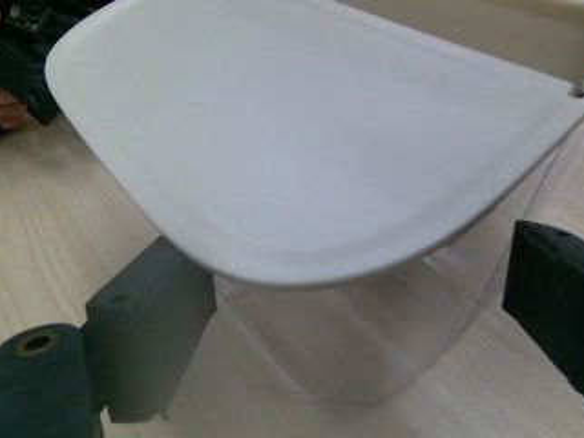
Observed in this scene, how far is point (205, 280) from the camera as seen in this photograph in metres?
0.09

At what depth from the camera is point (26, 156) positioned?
31.8 cm

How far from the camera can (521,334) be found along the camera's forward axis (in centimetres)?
17.2

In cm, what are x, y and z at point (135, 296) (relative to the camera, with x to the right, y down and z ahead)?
(-2.6, 1.3, 6.9)

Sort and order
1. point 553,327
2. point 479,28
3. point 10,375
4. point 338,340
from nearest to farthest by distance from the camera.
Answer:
1. point 10,375
2. point 553,327
3. point 479,28
4. point 338,340

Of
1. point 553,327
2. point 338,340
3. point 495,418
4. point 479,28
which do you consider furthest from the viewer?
point 338,340

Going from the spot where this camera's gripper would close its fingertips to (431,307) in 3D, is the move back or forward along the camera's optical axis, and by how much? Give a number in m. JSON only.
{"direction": "forward", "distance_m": 0.076}

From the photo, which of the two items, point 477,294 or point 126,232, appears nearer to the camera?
point 477,294

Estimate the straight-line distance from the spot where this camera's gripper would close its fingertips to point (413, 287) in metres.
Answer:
0.10

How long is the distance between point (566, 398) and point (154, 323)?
16.8cm

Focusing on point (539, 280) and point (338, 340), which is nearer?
point (539, 280)

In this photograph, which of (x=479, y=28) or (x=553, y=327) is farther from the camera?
(x=479, y=28)

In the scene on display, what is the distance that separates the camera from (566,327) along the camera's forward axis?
0.246 ft

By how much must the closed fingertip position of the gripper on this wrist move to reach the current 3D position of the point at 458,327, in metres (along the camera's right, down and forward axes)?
(0.059, 0.044, 0.068)

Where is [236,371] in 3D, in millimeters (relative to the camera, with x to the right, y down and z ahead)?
(-25, 69, 181)

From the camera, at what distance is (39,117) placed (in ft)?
0.93

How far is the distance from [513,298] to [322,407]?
10.3 cm

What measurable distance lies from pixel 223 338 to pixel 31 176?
0.21 m

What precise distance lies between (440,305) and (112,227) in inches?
7.77

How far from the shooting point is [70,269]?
236 millimetres

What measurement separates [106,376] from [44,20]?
29.2 cm

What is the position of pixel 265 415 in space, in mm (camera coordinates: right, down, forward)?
(-11, 82, 167)

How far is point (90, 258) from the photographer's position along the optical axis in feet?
0.78

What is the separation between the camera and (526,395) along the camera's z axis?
15.5cm

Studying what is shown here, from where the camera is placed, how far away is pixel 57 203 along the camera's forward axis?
10.84 inches

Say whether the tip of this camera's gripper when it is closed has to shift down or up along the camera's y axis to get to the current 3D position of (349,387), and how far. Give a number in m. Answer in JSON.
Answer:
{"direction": "down", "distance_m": 0.066}
